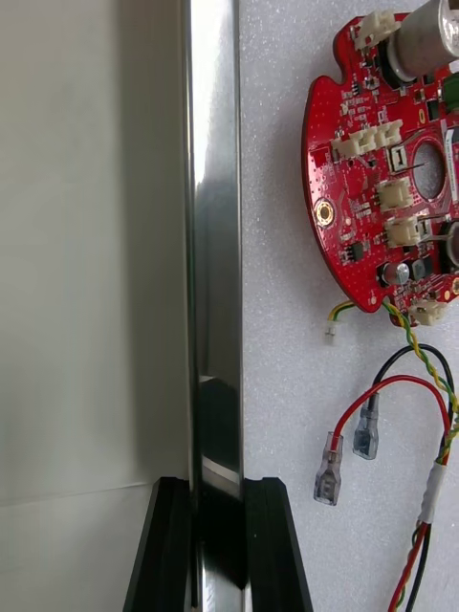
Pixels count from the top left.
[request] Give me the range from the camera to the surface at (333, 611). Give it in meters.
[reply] The camera is 0.148 meters from the surface at (333, 611).
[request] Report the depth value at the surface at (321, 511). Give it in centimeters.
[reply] The depth is 13.8 centimeters.
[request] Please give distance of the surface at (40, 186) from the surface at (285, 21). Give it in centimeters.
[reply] About 8.4 centimeters apart.
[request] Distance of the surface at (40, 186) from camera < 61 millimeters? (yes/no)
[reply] No.
